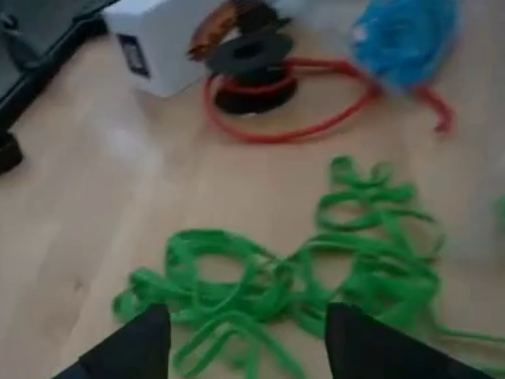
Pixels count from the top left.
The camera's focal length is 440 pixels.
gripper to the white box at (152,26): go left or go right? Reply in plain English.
To center on the white box at (152,26), the arm must translate left.
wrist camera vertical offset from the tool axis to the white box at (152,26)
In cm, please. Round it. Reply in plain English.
The up/down offset of the white box at (152,26) from the tool axis, in the gripper's frame, is 10 cm up.
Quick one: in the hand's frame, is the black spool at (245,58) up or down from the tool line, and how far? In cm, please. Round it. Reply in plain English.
The up/down move of the end effector in its own frame that lines it up with the black spool at (245,58) is 8 cm up.
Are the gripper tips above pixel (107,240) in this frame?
Nope.
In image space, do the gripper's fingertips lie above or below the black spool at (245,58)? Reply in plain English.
In the 2D image, the gripper's fingertips are below the black spool at (245,58).
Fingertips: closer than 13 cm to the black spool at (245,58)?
Nope.
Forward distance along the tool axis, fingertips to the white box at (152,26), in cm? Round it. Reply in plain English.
Along the tool axis, the white box at (152,26) sits beyond the tool tip by 28 cm.
